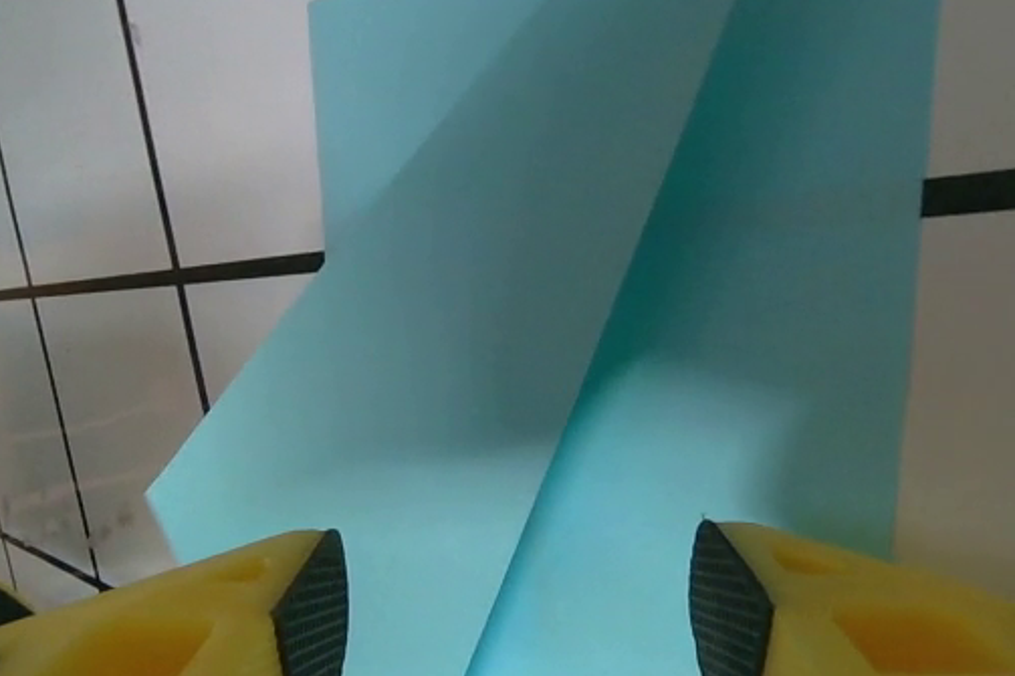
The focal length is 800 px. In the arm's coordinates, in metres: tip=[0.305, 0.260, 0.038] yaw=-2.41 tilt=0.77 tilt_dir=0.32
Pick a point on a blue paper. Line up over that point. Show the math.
Blue paper: at (442, 467)
Going straight down, the gripper lands at: (640, 490)
Offset right in the picture ≈ -0.034 m
Offset up in the picture ≈ -0.003 m
Picture right, in the arm's axes = (cos(yaw), sin(yaw)) = (cos(-2.41), sin(-2.41)) = (-0.744, -0.668)
Picture up, in the arm's axes = (-sin(yaw), cos(yaw)) = (0.668, -0.744)
Move = offset right × picture right + offset up × picture up = -0.034 × (-0.744, -0.668) + (-0.003) × (0.668, -0.744) = (0.023, 0.025) m
Goal = tip + move = (0.305, 0.260) + (0.023, 0.025) = (0.328, 0.285) m
Length of the move = √(0.023² + 0.025²) = 0.034 m
Lined up to begin with (within 0.02 m)? 0.034 ≥ 0.02, so no
